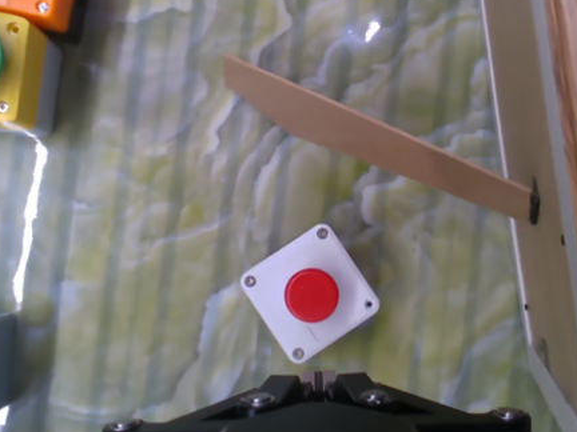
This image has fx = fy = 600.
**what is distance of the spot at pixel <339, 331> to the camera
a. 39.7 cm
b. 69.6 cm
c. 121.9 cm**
a

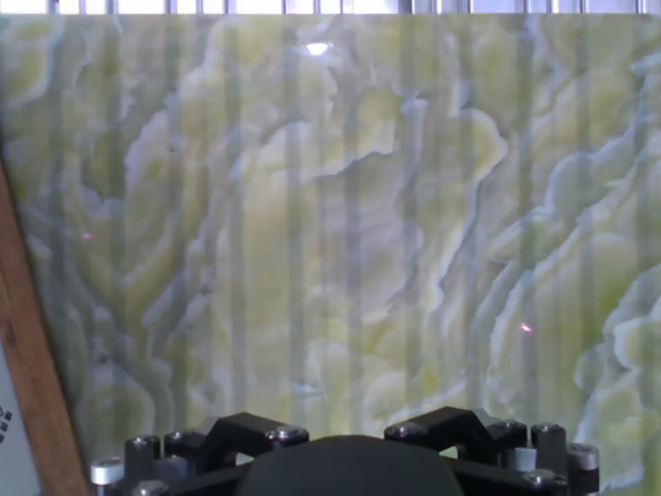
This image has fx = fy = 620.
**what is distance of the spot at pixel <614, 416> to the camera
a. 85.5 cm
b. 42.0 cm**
b

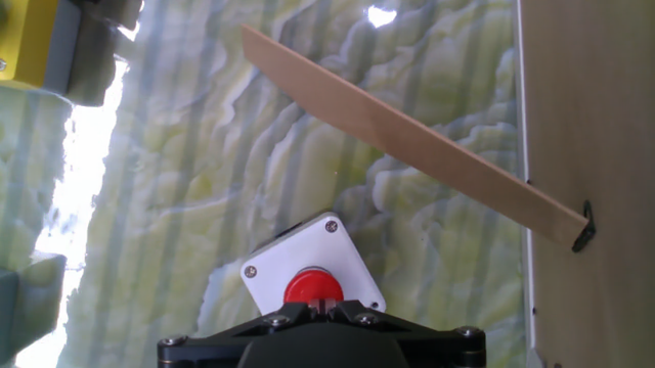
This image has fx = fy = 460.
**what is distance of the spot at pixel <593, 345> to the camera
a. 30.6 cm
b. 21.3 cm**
b

